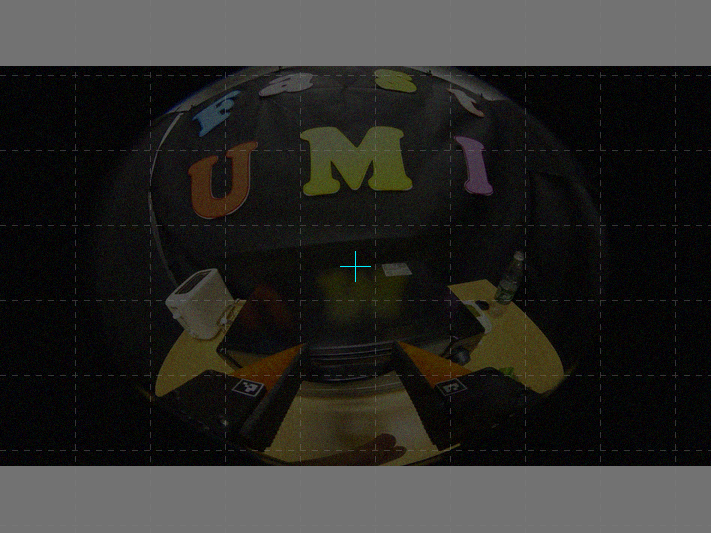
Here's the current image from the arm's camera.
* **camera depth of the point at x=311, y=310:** 211 millimeters
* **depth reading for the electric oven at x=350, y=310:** 208 millimeters
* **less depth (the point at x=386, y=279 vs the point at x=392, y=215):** The point at x=386, y=279
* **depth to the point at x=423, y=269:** 302 millimeters
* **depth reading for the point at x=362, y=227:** 543 millimeters
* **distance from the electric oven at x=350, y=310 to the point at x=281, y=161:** 536 millimeters
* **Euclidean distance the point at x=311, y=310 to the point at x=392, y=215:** 451 millimeters
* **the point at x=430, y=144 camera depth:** 441 millimeters
